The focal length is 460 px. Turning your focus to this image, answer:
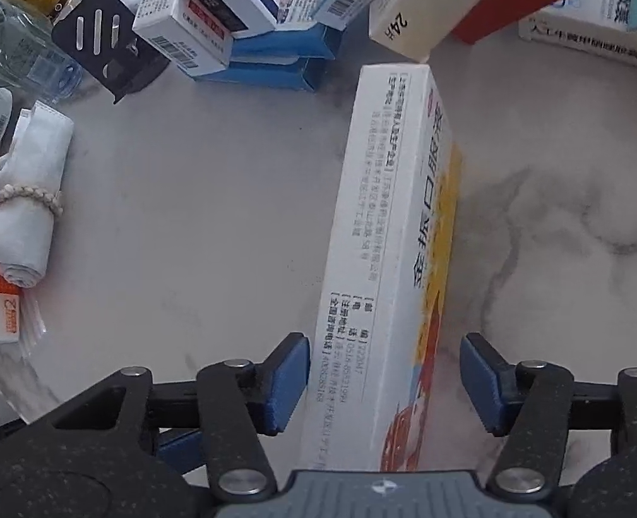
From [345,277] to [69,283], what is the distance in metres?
0.30

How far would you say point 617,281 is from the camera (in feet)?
0.67

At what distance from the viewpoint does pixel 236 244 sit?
291 mm

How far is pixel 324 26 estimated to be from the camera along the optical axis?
0.787ft

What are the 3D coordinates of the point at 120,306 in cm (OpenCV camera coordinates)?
(-14.5, 3.5, 32.3)

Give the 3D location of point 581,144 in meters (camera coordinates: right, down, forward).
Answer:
(0.139, -0.060, 0.220)

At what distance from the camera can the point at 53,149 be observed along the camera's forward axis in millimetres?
346

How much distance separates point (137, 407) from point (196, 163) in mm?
259

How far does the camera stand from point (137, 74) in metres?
0.33

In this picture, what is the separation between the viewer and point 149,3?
214 millimetres

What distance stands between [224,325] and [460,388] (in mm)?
144

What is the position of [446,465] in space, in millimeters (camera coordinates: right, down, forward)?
(63, 108, 224)

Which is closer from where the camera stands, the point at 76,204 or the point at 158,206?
the point at 158,206

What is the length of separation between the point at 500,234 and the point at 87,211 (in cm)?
30.8

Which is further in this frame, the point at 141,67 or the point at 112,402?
the point at 141,67

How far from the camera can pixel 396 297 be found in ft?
0.41

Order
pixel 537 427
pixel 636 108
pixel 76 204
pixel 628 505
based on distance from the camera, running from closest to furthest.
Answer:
pixel 628 505
pixel 537 427
pixel 636 108
pixel 76 204

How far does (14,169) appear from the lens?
322 mm

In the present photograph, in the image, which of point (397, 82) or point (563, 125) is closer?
point (397, 82)

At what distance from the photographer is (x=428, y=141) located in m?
0.14

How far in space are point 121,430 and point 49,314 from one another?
0.35m

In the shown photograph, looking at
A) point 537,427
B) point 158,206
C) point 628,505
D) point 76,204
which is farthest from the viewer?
point 76,204

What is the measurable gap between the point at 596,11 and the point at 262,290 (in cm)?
24.8
